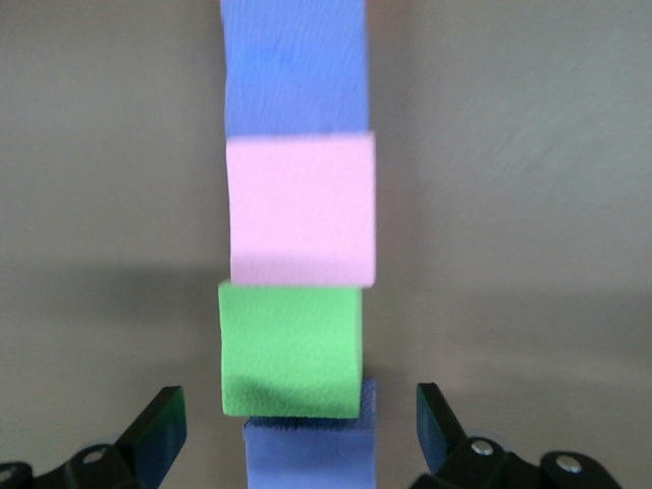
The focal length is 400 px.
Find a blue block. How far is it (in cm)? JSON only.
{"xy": [308, 452], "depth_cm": 17.5}
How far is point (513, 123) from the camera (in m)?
0.206
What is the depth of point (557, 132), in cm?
20.4
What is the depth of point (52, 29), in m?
0.227
